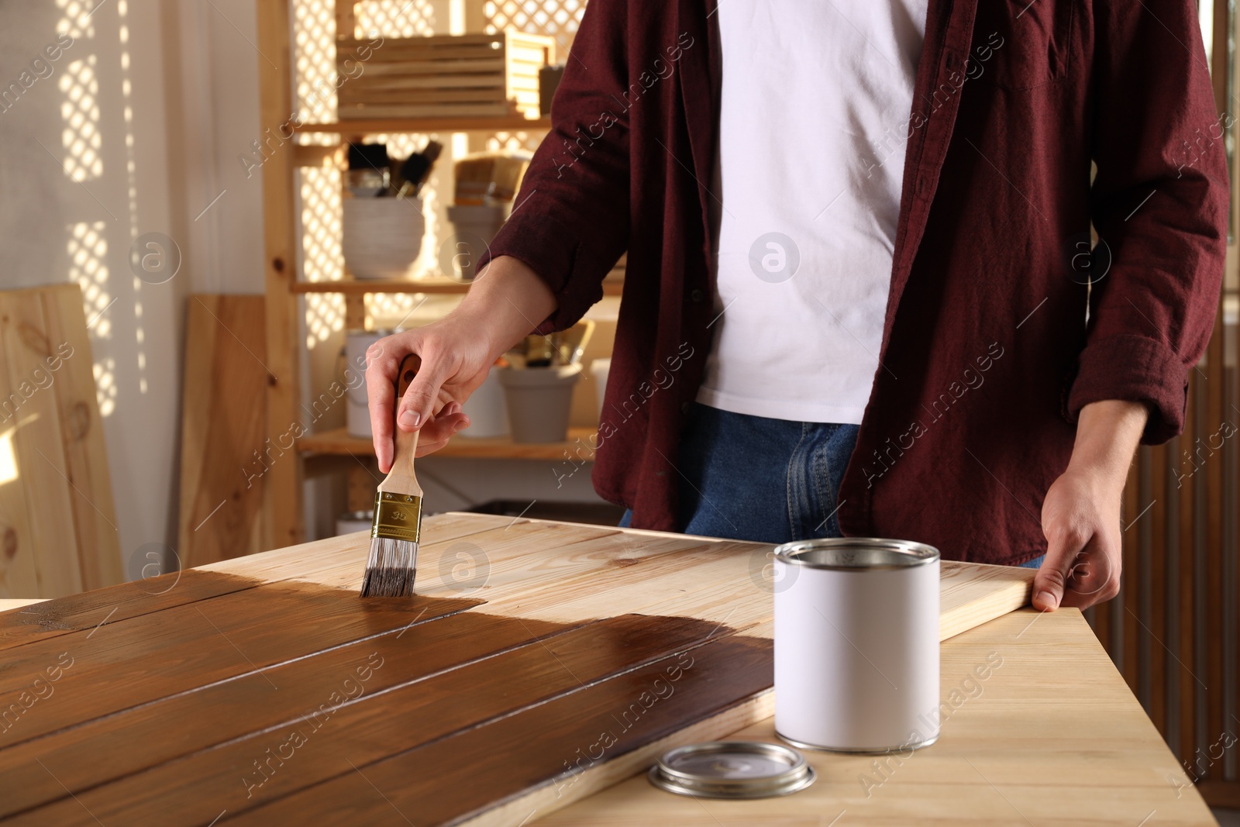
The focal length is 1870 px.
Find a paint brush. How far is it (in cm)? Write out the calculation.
Pixel: (397, 512)
Edge pixels: (387, 597), (412, 353)
Span in pixels = sqrt((412 - 387)^2 + (597 - 353)^2) = 245 px
Real span: about 19.4 cm
Distance from the camera = focal length * real span / span in pixels = 1870 * 19.4 / 245 = 148.1 cm
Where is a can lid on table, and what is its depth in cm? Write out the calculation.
Pixel: (731, 770)
Edge pixels: (650, 770), (812, 770)
Span in pixels = 812 - 650 = 162 px
Real span: about 9.9 cm
Distance from the camera = focal length * real span / span in pixels = 1870 * 9.9 / 162 = 114.3 cm
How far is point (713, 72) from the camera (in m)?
1.772
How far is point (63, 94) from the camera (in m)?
2.816
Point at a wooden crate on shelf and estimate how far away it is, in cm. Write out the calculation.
Pixel: (443, 77)
Edge pixels: (341, 84), (555, 60)
Span in pixels = sqrt((555 - 341)^2 + (84 - 60)^2) = 215 px
Real span: about 33.8 cm
Distance from the camera = focal length * real span / span in pixels = 1870 * 33.8 / 215 = 294.0 cm
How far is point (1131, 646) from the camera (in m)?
2.857
